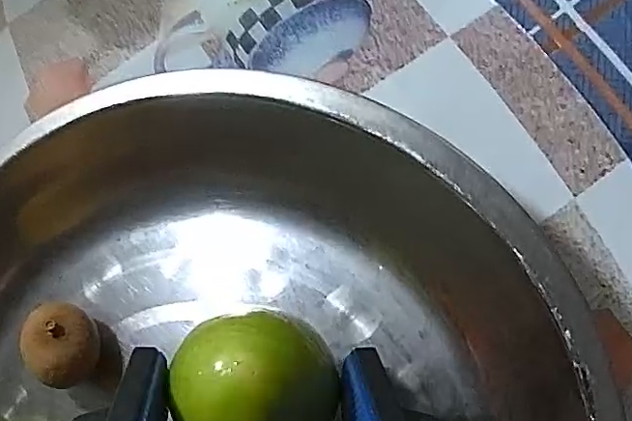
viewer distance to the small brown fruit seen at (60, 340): 16.8 cm
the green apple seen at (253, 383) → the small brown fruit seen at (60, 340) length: 8.6 cm
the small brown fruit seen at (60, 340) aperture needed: 2.6 cm
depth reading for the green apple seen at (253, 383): 10.5 cm
